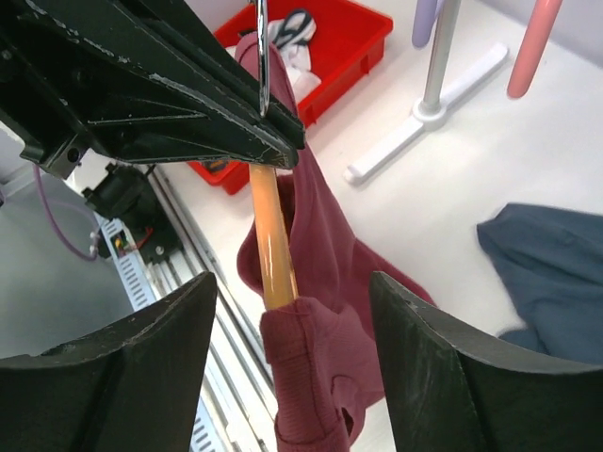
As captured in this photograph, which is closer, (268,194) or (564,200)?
(268,194)

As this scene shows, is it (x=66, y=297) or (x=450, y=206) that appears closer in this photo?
(x=450, y=206)

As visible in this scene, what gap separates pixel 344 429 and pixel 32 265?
737 mm

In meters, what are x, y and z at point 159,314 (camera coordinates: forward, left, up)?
(0.098, 0.038, -0.023)

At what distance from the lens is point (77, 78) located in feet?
0.422

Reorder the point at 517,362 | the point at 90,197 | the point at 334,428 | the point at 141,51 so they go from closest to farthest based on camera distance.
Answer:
1. the point at 517,362
2. the point at 141,51
3. the point at 334,428
4. the point at 90,197

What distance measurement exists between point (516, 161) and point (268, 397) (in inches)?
20.08

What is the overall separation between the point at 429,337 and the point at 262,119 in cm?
9.5

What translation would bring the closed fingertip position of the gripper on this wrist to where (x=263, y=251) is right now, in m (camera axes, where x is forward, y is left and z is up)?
(0.005, 0.012, 0.011)

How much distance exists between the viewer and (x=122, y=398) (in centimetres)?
7.1

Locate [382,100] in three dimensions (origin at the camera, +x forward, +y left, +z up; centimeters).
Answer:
(67.0, -14.9, 23.5)

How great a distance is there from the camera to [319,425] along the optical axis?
0.142 meters

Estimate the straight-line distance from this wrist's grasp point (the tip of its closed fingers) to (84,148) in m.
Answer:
0.103

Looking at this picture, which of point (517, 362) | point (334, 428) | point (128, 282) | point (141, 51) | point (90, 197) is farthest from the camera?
point (128, 282)

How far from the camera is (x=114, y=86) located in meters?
0.137

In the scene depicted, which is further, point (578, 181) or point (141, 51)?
point (578, 181)

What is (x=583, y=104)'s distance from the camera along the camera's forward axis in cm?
58.5

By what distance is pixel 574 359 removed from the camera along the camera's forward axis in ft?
1.331

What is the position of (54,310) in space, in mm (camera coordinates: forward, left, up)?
(626, 424, -139)

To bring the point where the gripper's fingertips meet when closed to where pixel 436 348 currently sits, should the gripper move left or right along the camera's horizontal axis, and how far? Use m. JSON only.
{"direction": "right", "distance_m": 0.033}

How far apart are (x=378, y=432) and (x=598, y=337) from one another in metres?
0.281

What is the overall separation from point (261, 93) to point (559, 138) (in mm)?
608

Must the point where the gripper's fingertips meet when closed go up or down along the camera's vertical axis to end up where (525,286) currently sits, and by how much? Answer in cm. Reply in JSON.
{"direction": "down", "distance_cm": 5.2}

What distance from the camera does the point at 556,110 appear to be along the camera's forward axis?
0.591 meters

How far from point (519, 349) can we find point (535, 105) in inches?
26.18

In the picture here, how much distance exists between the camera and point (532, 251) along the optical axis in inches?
18.22

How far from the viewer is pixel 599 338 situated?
1.378ft
